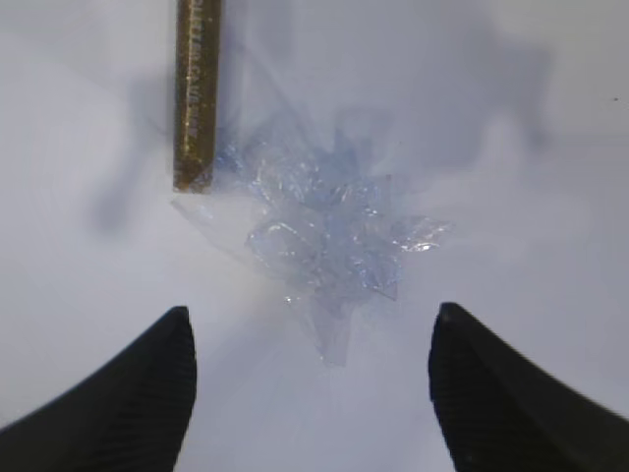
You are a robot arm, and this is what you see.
- measured depth of the point at (326, 296): 21.4 cm
- farther object (the point at (603, 229) | the point at (189, 51)): The point at (603, 229)
- camera-nearest of the point at (161, 327) and the point at (50, 450): The point at (50, 450)
